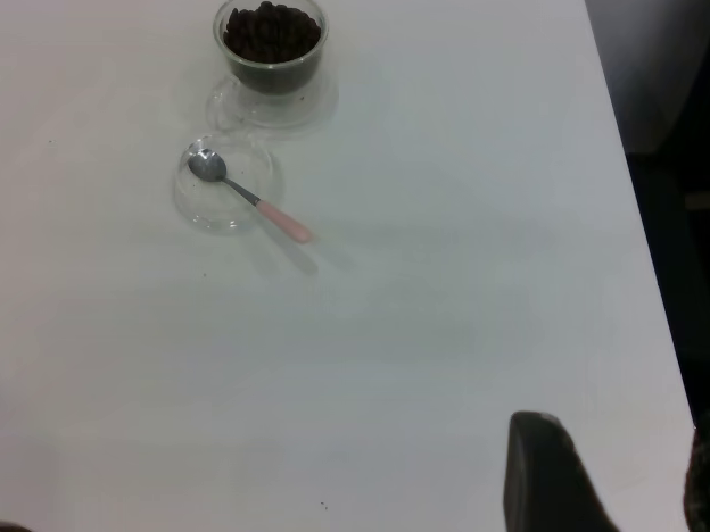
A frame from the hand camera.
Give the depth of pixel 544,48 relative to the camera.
Roughly 63.6 cm from the viewpoint.
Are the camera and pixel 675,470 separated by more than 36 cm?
yes
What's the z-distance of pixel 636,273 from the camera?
It's roughly 52.4 cm from the lens.
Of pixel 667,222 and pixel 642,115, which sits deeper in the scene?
Farther: pixel 642,115
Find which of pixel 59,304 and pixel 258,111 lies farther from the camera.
Pixel 258,111 is the more distant one.
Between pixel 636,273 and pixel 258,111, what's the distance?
Roughly 32.9 cm in a straight line.
